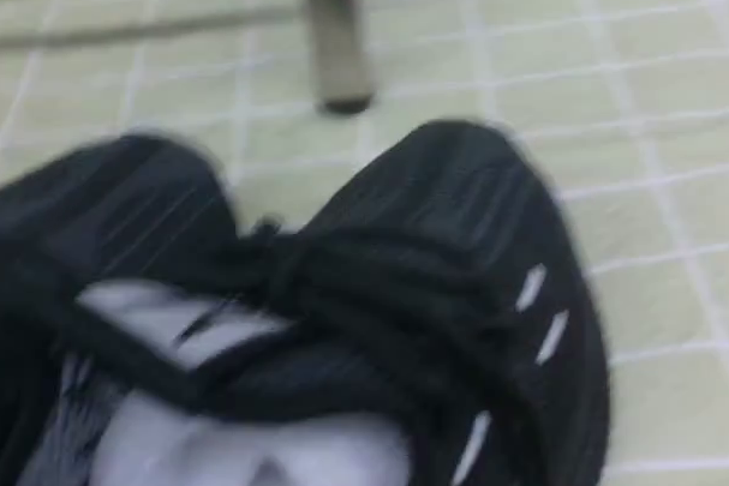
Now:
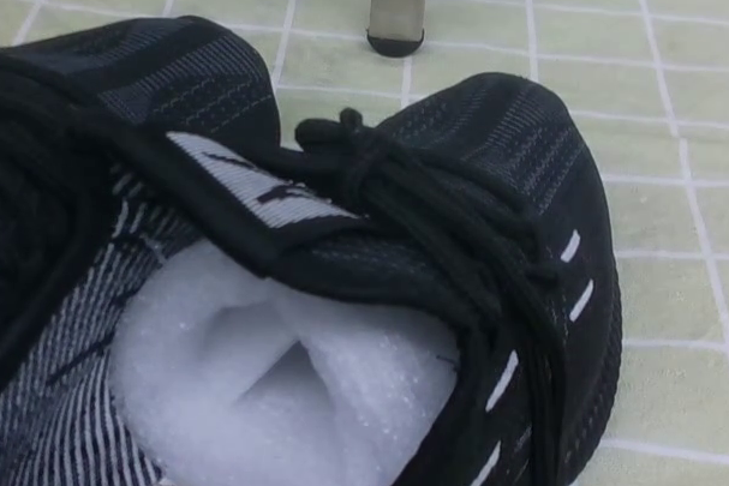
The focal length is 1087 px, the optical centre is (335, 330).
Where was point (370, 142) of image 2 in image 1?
[286, 249]
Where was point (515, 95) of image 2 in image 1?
[457, 142]
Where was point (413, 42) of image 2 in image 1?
[363, 98]
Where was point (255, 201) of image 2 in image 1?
[172, 343]
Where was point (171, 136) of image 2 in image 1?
[86, 294]
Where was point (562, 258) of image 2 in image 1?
[520, 303]
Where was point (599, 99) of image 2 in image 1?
[557, 114]
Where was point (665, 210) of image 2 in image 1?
[638, 215]
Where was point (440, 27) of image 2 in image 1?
[389, 75]
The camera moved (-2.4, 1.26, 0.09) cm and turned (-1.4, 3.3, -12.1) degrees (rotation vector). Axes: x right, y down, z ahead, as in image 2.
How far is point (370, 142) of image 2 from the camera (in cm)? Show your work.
Match in image 1: (286, 249)
Lens distortion: small
Corrected for the turn = (286, 249) rotated by (1.4, -3.3, 12.1) degrees = (244, 207)
Disparity in x = 244 - 370 = -126 px
Pixels from centre = 244 - 335 = -91 px
Depth = (focal length * move right - pixels from centre * move ahead) / disparity = (1087 * (-2.4) - (-91) * 0.09) / (-126) = (-2608.8 - (-8.19)) / (-126) = -2600.61 / (-126) = 20.6 cm
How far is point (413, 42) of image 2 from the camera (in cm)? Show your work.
Match in image 1: (363, 98)
Lens distortion: small
Corrected for the turn = (363, 98) rotated by (1.4, -3.3, 12.1) degrees = (352, 75)
Disparity in x = 352 - 413 = -61 px
Pixels from centre = 352 - 335 = 17 px
Depth = (focal length * move right - pixels from centre * move ahead) / disparity = (1087 * (-2.4) - 17 * 0.09) / (-61) = (-2608.8 - 1.53) / (-61) = -2610.33 / (-61) = 42.8 cm
